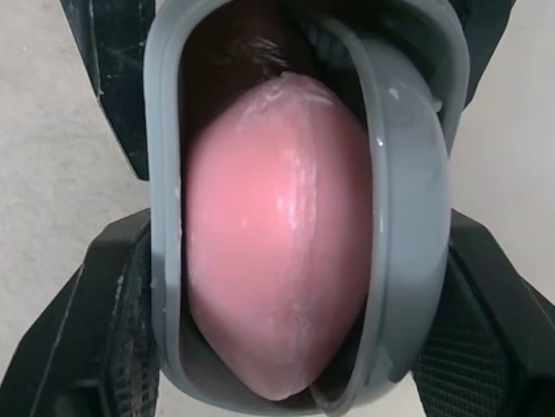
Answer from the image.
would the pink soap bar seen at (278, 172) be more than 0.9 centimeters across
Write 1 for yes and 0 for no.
1
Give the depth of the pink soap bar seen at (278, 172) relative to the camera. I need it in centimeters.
It's 6.0 centimeters away.
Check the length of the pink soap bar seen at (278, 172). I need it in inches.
It comes to about 1.7 inches.
